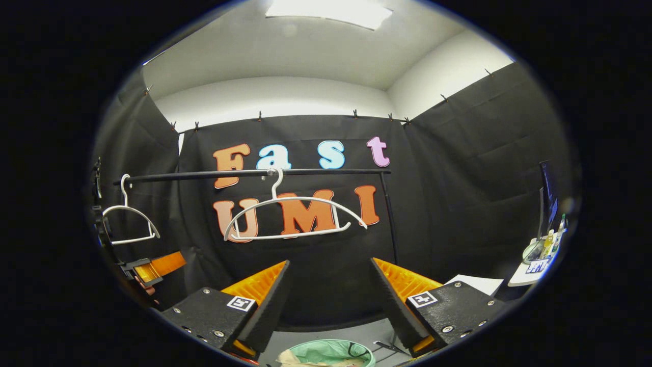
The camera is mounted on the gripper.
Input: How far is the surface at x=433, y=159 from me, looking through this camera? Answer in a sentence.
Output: It's roughly 121.3 cm from the lens.
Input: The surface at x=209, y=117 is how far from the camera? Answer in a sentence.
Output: I'd say 121.1 cm.
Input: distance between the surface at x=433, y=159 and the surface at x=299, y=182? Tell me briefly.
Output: Approximately 116.9 cm.
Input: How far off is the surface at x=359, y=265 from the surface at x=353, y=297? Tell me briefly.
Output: Looks like 30.2 cm.
